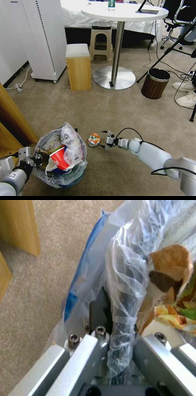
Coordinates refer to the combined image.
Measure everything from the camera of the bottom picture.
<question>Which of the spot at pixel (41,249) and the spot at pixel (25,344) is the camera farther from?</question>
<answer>The spot at pixel (41,249).</answer>
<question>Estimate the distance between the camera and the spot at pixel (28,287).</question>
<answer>41.5 cm.</answer>
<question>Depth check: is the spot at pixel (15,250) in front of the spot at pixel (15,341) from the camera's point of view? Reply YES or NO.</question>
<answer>NO.</answer>
